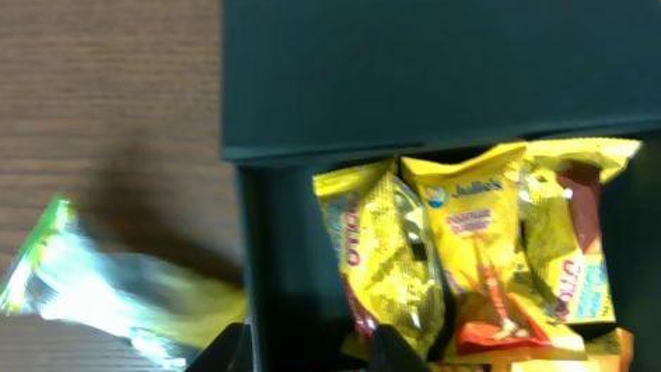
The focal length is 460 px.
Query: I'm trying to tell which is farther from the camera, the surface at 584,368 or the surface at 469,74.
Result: The surface at 584,368
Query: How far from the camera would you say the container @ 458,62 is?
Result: About 188 mm
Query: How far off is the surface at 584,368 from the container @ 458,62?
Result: About 171 mm
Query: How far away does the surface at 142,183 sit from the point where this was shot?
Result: About 254 mm
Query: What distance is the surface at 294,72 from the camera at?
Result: About 184 mm
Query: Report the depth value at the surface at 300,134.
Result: About 173 mm
